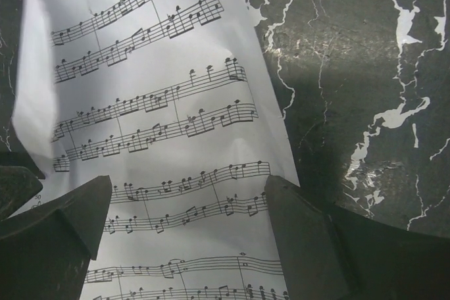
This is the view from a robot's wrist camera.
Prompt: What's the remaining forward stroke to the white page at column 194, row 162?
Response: To be level with the white page at column 194, row 162, the gripper must still advance 1.6 centimeters.

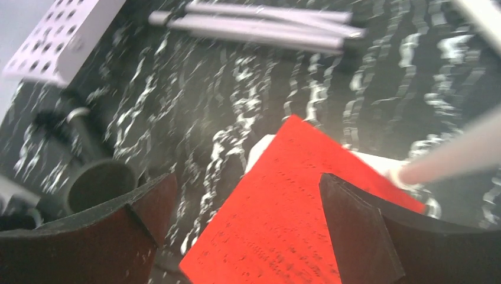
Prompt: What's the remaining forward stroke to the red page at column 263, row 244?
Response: To be level with the red page at column 263, row 244, the gripper must still advance 4.5 centimeters.

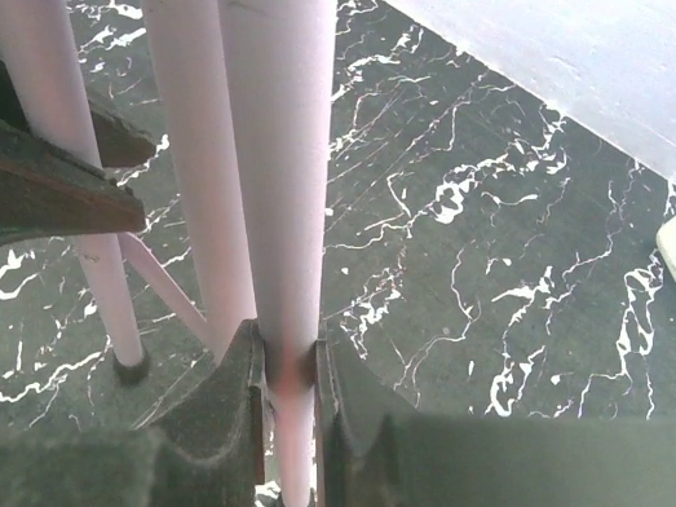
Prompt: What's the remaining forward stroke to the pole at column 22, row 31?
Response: To be level with the pole at column 22, row 31, the gripper must still advance 1.6 centimeters.

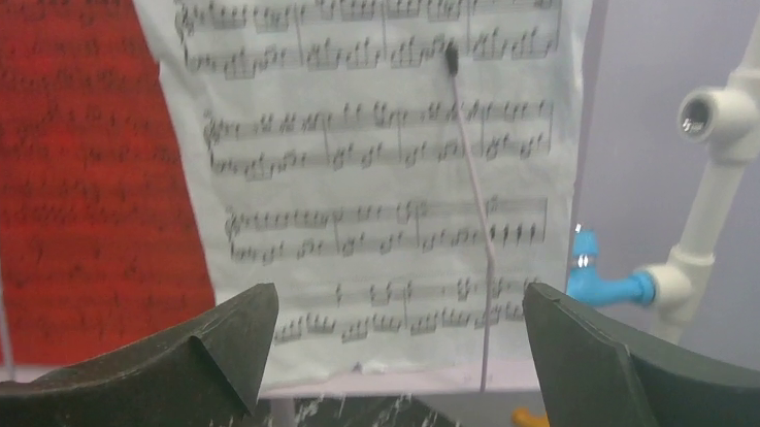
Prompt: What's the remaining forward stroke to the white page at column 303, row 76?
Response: To be level with the white page at column 303, row 76, the gripper must still advance 12.1 centimeters.

